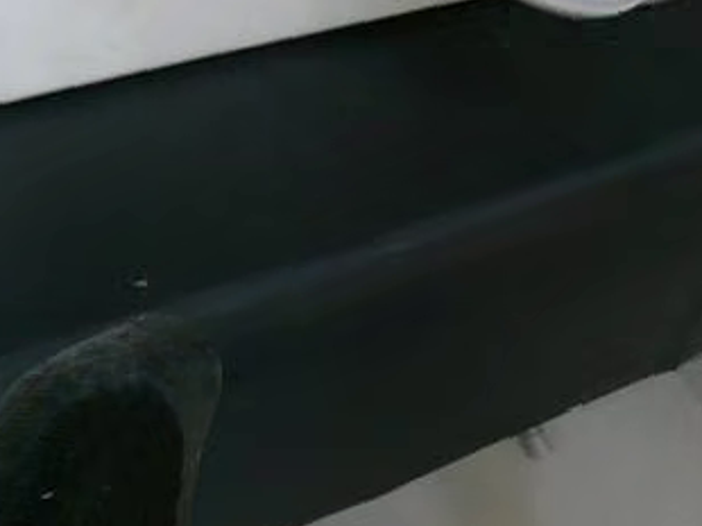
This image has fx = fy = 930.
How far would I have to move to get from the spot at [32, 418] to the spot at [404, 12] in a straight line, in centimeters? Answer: 21.6 cm.
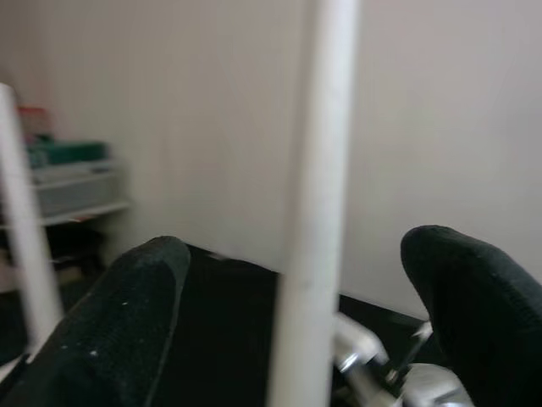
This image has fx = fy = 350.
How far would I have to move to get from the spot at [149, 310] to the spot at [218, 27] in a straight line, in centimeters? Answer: 81.6 cm.
